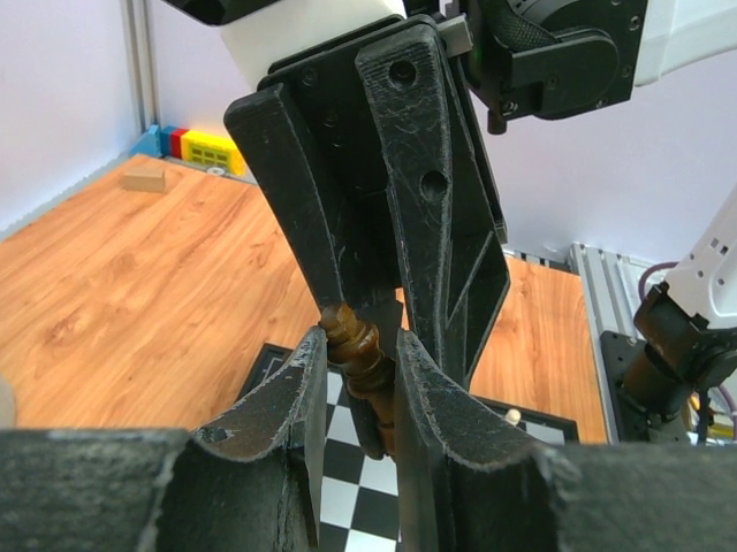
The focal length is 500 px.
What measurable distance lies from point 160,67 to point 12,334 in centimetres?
49.5

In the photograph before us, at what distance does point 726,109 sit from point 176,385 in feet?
2.440

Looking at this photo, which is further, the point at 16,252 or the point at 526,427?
the point at 16,252

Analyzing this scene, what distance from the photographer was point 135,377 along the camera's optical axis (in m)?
0.463

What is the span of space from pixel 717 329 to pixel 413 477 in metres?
0.462

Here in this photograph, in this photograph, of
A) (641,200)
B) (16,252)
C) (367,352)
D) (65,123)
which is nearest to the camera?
(367,352)

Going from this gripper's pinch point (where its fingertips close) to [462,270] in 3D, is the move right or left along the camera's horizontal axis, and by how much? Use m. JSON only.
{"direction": "right", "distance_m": 0.033}

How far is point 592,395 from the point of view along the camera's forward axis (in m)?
0.547

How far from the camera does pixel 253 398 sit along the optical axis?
0.304 feet

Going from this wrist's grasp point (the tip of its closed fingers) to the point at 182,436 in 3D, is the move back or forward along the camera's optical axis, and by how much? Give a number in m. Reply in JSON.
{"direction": "back", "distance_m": 0.114}

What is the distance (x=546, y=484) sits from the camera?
34mm

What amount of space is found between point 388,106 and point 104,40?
72.3 cm

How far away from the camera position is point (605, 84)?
234 millimetres

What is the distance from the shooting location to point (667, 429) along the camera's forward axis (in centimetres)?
51.1

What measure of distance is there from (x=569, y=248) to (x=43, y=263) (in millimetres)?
735

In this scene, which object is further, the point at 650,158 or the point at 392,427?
the point at 650,158

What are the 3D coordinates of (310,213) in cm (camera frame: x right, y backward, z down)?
(-1.9, -16.0, -2.0)

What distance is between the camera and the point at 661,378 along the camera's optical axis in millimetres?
502

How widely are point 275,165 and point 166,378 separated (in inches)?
14.74

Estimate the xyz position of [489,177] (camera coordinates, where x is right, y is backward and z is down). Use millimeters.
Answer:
(45, -183, -36)

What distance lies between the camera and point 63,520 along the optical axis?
0.031 meters

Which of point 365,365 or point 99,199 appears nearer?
point 365,365

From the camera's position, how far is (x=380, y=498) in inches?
15.34

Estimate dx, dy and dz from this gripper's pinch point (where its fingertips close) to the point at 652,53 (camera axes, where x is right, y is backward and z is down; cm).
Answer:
(14.1, -9.5, -12.9)

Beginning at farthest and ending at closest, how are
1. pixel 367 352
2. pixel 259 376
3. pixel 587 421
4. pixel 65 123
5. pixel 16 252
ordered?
pixel 65 123
pixel 16 252
pixel 587 421
pixel 259 376
pixel 367 352

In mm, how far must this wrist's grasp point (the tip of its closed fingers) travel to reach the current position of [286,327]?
410

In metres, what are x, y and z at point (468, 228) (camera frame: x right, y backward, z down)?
(0.035, -0.178, -0.017)
